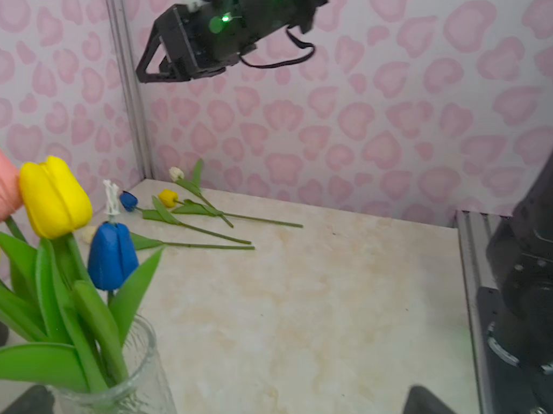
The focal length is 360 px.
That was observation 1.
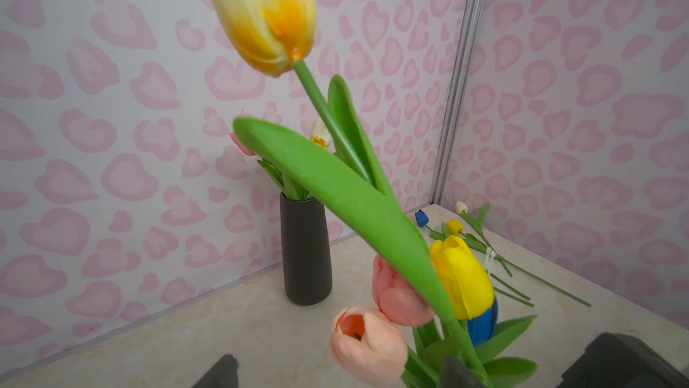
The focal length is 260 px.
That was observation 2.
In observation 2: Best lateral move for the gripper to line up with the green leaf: right.
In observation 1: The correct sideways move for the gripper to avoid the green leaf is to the right.
